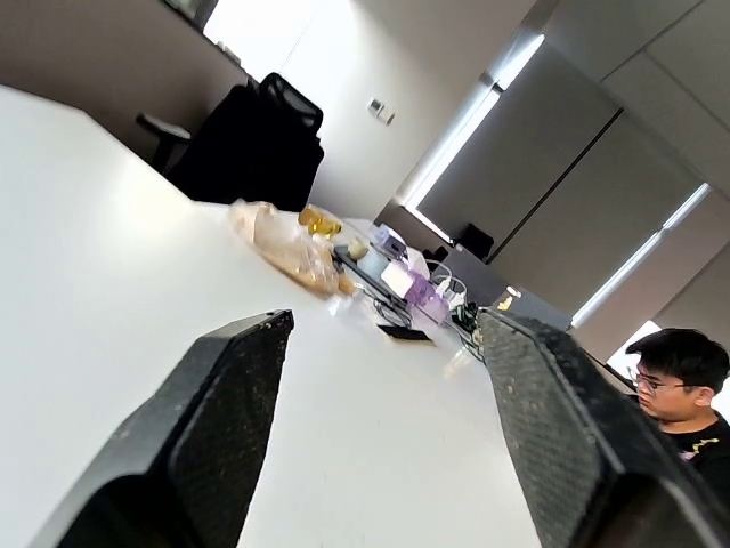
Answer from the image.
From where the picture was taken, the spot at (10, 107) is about 37.6 centimeters away.
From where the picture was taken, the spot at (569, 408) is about 5.7 centimeters away.
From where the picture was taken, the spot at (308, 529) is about 22.1 centimeters away.
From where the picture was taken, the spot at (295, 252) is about 55.2 centimeters away.
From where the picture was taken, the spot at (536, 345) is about 6.9 centimeters away.
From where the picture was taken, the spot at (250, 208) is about 55.7 centimeters away.
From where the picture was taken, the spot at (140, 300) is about 28.5 centimeters away.
